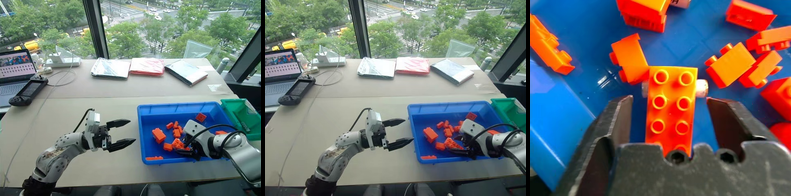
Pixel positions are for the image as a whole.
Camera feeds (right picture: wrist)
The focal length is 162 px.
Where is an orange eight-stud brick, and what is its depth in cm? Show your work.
Location: (671, 106)
Edge pixels: (647, 110), (693, 112)
Apparent span = sqrt((693 - 647)^2 + (112 - 110)^2) = 46 px
Real span: about 3.1 cm
Distance from the camera = focal length * real span / apparent span = 162 * 3.1 / 46 = 10.9 cm
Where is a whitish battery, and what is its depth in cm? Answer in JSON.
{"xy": [702, 87], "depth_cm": 11.3}
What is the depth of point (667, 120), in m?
0.11
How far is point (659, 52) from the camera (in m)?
0.14
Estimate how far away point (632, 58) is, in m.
0.12
